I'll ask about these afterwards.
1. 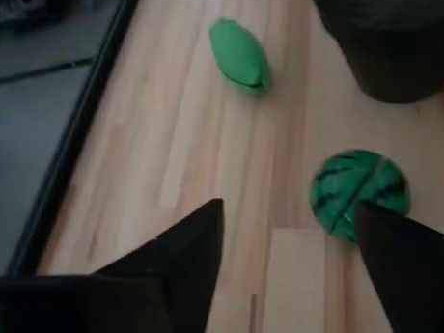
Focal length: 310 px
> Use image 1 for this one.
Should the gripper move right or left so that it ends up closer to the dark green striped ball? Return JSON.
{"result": "right"}
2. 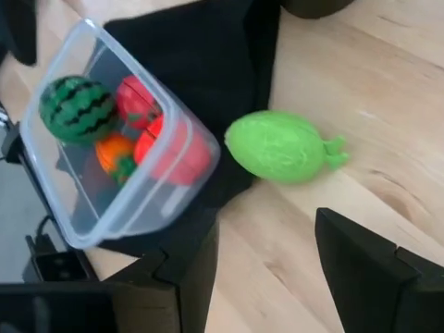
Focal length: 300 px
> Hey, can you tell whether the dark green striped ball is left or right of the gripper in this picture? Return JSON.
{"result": "left"}
